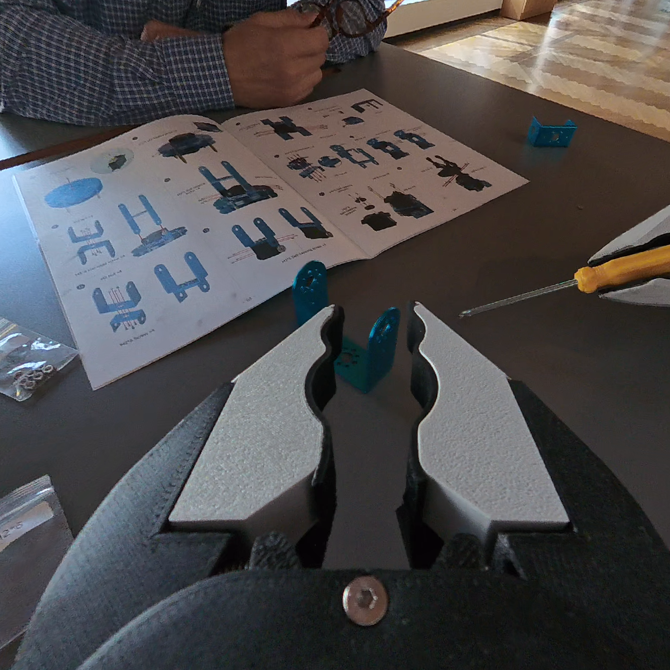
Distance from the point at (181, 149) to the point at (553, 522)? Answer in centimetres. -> 42.7cm.
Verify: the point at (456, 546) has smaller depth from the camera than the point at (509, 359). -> Yes.
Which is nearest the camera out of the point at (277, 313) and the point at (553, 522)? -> The point at (553, 522).
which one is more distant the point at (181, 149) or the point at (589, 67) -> The point at (589, 67).
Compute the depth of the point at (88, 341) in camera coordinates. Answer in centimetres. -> 26.0cm.
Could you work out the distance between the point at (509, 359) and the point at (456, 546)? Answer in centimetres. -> 20.4cm.
